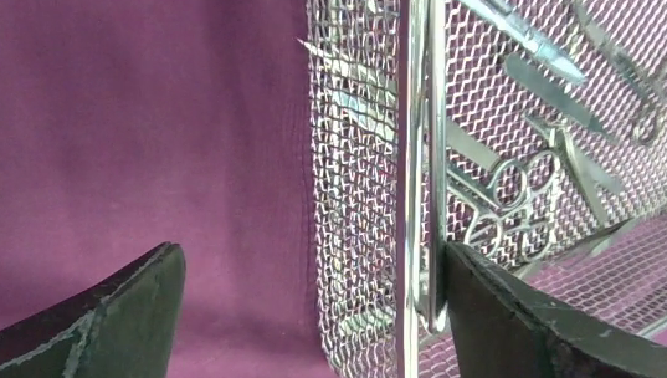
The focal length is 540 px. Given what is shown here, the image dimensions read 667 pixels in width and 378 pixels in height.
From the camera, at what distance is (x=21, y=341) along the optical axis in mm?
79

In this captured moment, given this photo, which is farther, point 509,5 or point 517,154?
point 517,154

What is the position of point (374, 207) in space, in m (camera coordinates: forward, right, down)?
(0.175, 0.013, 0.006)

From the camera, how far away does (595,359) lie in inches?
2.83

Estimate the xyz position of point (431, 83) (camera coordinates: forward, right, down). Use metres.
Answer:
(0.144, 0.026, -0.028)

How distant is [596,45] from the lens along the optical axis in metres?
0.286

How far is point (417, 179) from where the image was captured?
15.0cm

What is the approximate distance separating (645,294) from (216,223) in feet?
0.822

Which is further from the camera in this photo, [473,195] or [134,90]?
[473,195]

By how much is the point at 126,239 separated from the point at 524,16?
19.9cm

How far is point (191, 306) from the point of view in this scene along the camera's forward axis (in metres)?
0.201

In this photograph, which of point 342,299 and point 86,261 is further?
point 342,299

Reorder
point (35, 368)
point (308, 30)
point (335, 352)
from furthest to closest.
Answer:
point (335, 352) → point (308, 30) → point (35, 368)

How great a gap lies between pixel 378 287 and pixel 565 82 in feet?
0.553

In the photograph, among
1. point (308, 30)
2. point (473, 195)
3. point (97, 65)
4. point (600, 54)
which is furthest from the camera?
point (600, 54)

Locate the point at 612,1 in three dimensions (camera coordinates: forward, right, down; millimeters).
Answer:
(283, 145, -98)

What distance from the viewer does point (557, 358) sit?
0.264ft

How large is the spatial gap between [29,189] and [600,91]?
283mm

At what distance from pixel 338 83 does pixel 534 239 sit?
17.7 cm

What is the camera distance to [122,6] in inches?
6.22

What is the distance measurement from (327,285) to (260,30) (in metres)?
0.106

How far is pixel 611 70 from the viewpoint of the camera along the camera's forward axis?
30.0 centimetres

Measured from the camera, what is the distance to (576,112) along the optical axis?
0.293m
